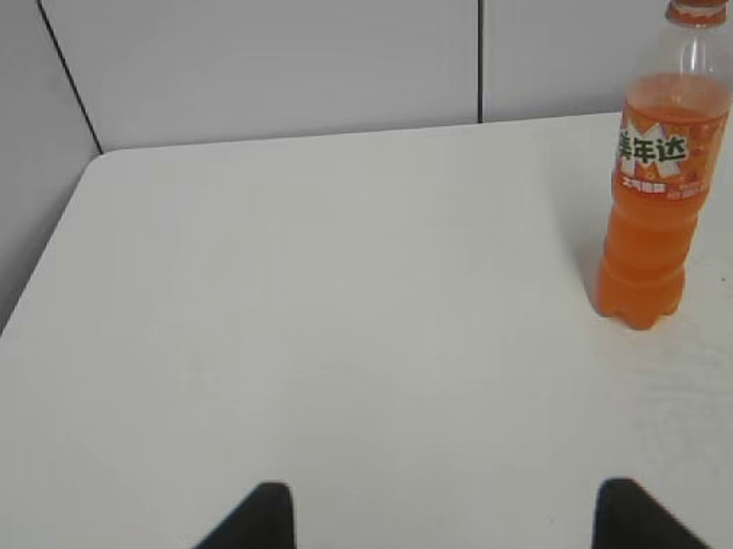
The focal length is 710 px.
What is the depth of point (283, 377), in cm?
48.3
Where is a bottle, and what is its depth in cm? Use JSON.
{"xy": [683, 87], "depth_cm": 39.6}
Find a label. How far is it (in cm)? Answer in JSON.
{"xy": [667, 158], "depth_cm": 41.7}
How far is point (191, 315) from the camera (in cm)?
53.4
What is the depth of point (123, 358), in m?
0.51
